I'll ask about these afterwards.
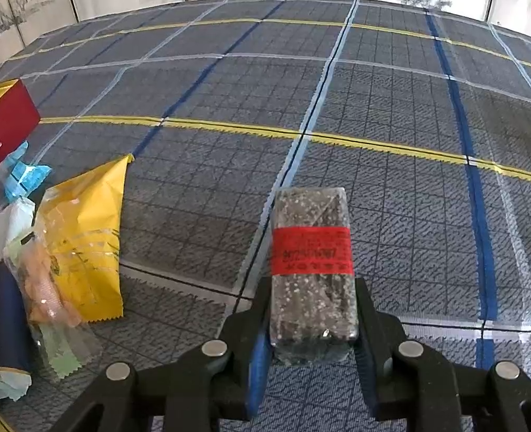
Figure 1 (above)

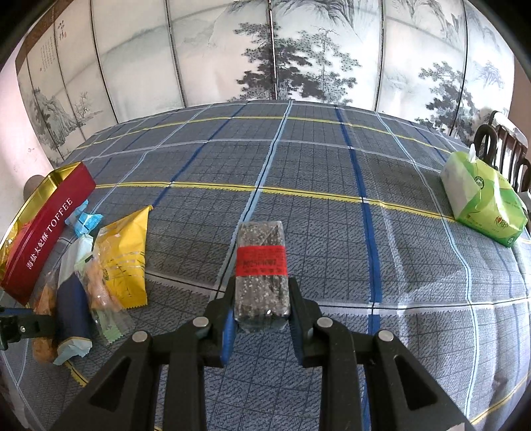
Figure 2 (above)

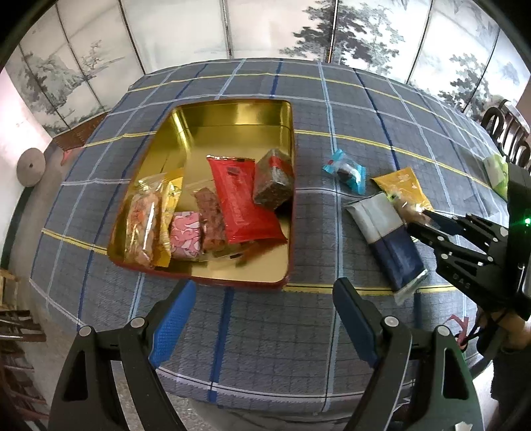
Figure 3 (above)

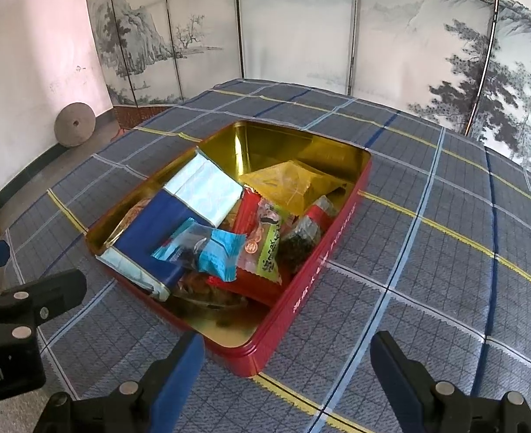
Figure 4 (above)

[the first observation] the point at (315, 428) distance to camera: 10 centimeters
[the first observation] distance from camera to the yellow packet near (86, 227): 14 centimeters
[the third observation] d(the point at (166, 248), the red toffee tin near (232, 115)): 21 centimeters
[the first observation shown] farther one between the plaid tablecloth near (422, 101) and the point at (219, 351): the plaid tablecloth near (422, 101)
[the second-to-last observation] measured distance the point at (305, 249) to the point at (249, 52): 104 centimeters
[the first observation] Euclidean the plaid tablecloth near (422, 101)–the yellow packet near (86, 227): 23 centimeters
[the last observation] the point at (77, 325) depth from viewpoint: 18 centimeters
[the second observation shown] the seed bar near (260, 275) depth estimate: 10 centimeters
